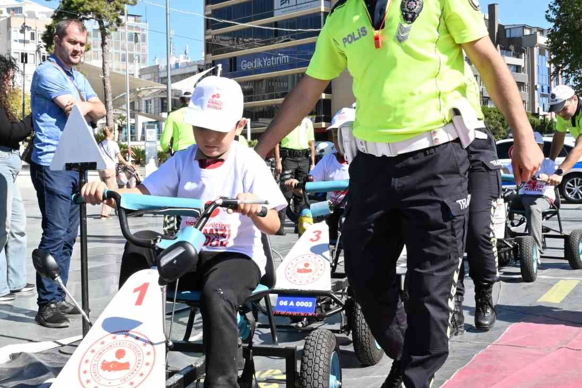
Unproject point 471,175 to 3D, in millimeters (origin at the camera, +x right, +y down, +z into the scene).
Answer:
(1161, -119, 5051)

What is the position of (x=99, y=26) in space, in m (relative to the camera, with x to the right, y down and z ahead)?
(-10.23, -8.91, 40.52)

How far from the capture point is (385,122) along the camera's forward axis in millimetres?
3090

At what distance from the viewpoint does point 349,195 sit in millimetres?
3301

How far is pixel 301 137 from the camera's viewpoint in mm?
11212

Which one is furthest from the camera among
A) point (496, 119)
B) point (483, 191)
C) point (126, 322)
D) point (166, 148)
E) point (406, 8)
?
point (496, 119)

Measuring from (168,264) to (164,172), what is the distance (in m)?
1.25

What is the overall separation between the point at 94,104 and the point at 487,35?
301cm

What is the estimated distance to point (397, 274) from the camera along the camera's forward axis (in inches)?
136

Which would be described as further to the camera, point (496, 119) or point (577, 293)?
point (496, 119)

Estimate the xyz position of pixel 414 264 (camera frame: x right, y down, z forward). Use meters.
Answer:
(0.49, 0.28, 3.09)

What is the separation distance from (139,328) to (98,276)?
4.98 metres

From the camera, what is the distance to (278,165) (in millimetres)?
11266

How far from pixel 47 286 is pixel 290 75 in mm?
70354

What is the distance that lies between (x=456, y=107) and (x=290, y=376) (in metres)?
1.28

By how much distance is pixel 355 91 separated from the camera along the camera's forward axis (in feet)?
10.7

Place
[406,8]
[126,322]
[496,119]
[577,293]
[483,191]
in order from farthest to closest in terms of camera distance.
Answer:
1. [496,119]
2. [577,293]
3. [483,191]
4. [406,8]
5. [126,322]

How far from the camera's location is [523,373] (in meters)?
4.18

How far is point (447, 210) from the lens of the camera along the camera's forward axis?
3.04 metres

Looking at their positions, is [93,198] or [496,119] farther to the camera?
[496,119]

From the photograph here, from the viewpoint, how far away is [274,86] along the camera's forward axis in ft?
251

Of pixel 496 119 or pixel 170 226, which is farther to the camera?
pixel 496 119

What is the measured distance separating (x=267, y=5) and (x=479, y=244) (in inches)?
2893
